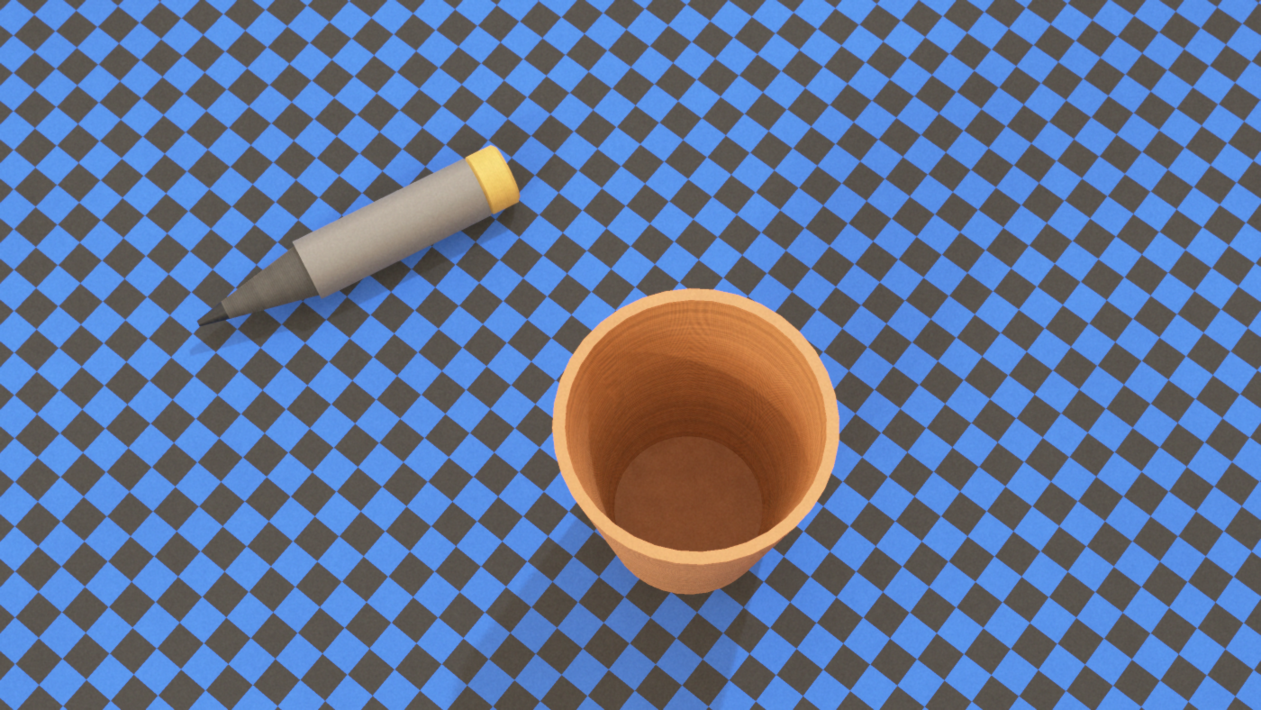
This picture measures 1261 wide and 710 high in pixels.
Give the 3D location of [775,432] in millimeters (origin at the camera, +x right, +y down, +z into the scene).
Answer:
(39, 20, 487)

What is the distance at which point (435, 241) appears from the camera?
0.541m

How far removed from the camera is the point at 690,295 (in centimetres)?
44.8

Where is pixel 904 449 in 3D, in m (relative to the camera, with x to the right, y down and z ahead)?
(0.079, 0.027, 0.528)

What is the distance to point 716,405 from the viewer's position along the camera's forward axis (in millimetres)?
503

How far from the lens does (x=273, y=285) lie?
530 mm

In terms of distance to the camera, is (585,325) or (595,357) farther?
(585,325)

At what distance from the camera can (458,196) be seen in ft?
1.754

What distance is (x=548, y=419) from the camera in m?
0.532

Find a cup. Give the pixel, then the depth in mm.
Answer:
(694, 434), 524 mm

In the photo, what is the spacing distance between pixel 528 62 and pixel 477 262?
6.8cm

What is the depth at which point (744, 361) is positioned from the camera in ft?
1.547

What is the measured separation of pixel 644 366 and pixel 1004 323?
0.125m

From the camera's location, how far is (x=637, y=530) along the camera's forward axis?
517mm

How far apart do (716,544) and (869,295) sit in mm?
89

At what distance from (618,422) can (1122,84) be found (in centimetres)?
19.8

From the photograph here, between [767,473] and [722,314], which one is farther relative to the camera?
[767,473]

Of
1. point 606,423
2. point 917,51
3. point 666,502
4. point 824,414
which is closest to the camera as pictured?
point 824,414
